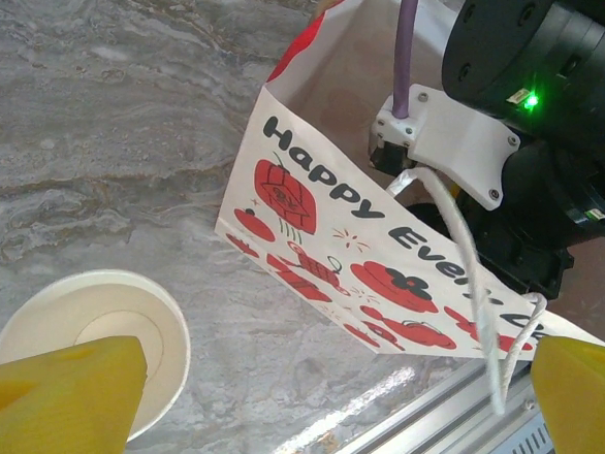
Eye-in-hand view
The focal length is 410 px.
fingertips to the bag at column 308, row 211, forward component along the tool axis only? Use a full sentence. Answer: Along where the gripper points, the separation between its tips and the bag is 5.2 in.
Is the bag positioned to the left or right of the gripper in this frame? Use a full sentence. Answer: To reach the bag, the hand has to go left.
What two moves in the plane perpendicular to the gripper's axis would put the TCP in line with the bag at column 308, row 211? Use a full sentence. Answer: The sideways and vertical offset from the gripper's axis to the bag at column 308, row 211 is 0.6 in to the left and 1.1 in down.
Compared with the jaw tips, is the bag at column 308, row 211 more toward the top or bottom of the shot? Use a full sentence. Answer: The bag at column 308, row 211 is nearer the top of the shot than the jaw tips.
